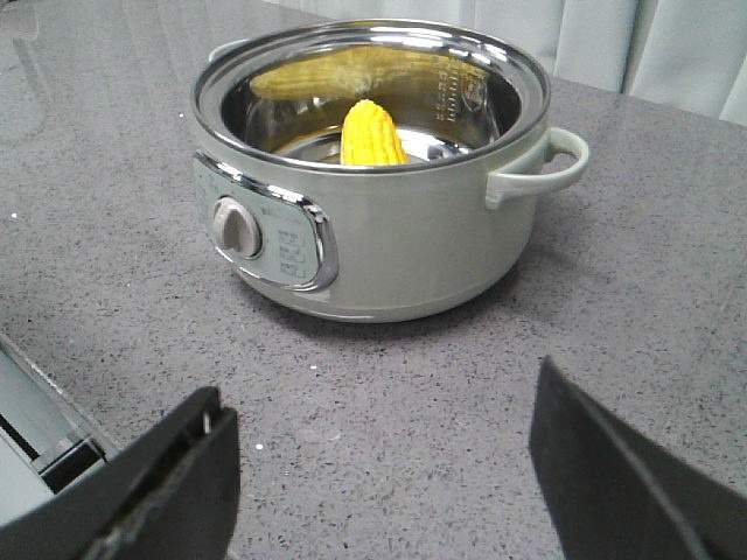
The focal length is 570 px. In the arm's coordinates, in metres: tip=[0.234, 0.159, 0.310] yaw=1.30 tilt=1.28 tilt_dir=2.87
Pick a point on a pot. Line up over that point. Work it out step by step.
Pot: pixel (362, 244)
Spot straight below the gripper: below the picture
Gap right in the picture: about -0.009 m
Gap up in the picture: about 0.200 m
Picture right, in the arm's axes = (cos(yaw), sin(yaw)) = (cos(1.30), sin(1.30)) = (0.267, 0.964)
Picture up, in the arm's axes = (-sin(yaw), cos(yaw)) = (-0.964, 0.267)
Move = gap right * picture right + gap up * picture up = -0.009 * (0.267, 0.964) + 0.200 * (-0.964, 0.267) = (-0.195, 0.045) m
New position = tip + move = (0.234, 0.159) + (-0.195, 0.045) = (0.039, 0.204) m
Distance to move = sqrt((-0.195)^2 + 0.045^2) = 0.200 m
Already lined up (within 0.02 m)? 0.200 >= 0.02, so no
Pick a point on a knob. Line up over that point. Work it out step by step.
Knob: pixel (235, 226)
Spot straight below the gripper: below the picture
Gap right in the picture: about -0.087 m
Gap up in the picture: about 0.222 m
Picture right, in the arm's axes = (cos(yaw), sin(yaw)) = (cos(1.30), sin(1.30)) = (0.267, 0.964)
Picture up, in the arm's axes = (-sin(yaw), cos(yaw)) = (-0.964, 0.267)
Move = gap right * picture right + gap up * picture up = -0.087 * (0.267, 0.964) + 0.222 * (-0.964, 0.267) = (-0.237, -0.025) m
New position = tip + move = (0.234, 0.159) + (-0.237, -0.025) = (-0.003, 0.134) m
Distance to move = sqrt((-0.237)^2 + (-0.025)^2) = 0.238 m
Already lined up (within 0.02 m)? 0.238 >= 0.02, so no
